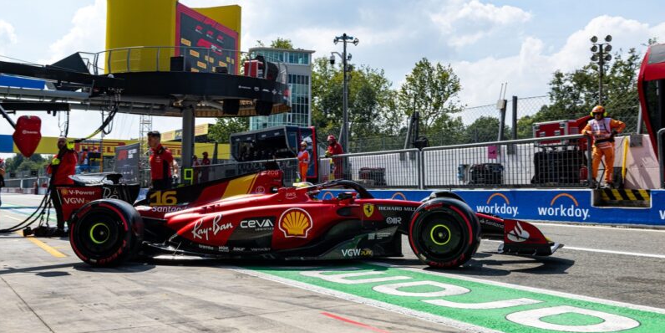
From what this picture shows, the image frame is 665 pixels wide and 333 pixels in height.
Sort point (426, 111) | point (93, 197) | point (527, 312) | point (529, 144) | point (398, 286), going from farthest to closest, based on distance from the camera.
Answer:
point (426, 111), point (529, 144), point (93, 197), point (398, 286), point (527, 312)

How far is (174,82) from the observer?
740 inches

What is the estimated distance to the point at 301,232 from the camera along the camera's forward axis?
609cm

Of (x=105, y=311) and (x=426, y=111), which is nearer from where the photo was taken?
(x=105, y=311)

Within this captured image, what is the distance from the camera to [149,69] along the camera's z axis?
20.6 m

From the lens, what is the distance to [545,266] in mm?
5632

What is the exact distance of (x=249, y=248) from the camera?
20.3ft

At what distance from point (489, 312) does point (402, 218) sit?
2279 millimetres

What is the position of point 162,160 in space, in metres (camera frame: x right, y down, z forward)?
(-3.02, -0.11, 9.67)

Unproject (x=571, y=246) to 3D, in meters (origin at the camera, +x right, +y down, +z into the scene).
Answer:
(3.04, 1.01, 6.93)

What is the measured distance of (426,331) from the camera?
11.1 feet

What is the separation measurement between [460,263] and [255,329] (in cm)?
269

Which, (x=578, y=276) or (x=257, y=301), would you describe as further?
(x=578, y=276)

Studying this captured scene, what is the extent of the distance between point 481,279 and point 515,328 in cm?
164

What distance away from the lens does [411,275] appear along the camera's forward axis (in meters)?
5.33

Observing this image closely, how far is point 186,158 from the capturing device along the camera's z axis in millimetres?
22522

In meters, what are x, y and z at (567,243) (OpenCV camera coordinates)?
(3.13, 1.02, 7.25)

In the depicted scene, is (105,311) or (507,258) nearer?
(105,311)

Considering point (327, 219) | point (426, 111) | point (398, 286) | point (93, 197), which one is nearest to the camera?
point (398, 286)

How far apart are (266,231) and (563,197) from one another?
6533 mm

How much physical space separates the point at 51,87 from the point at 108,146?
49.8m

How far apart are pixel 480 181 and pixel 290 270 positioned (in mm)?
7064

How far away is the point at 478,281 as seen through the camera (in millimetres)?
4963
